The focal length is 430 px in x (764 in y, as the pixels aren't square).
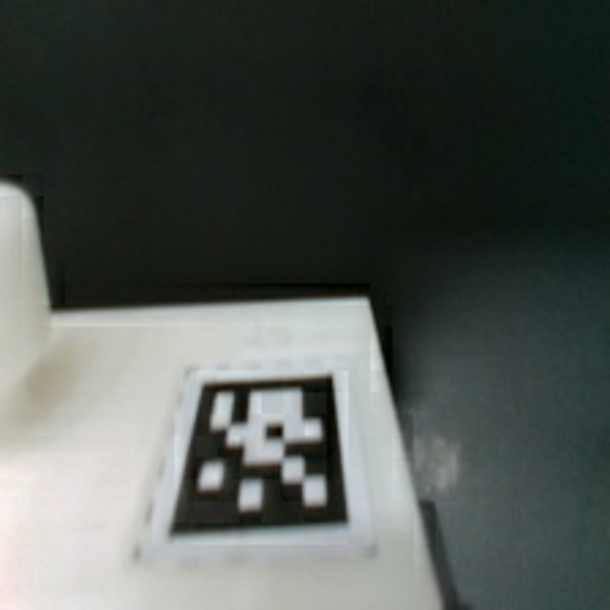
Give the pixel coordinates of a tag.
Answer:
[265,453]

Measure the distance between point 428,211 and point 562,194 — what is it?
25 millimetres

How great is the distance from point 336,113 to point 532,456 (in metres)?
0.06

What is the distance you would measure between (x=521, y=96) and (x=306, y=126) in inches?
1.52

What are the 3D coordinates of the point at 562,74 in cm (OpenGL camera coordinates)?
(4.5, 2.2, -7.6)

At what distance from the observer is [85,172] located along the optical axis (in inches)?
3.17

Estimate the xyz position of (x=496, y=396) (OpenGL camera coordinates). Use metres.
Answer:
(0.039, -0.011, -0.090)

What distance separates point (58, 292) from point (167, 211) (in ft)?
0.08

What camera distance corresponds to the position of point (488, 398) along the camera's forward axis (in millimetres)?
90

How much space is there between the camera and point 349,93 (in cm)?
7.7

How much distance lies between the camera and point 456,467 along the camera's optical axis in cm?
9.3

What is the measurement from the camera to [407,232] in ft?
0.27

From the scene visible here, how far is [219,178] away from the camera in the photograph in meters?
0.08

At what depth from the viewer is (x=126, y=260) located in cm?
8.4

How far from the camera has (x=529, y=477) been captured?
3.69 inches
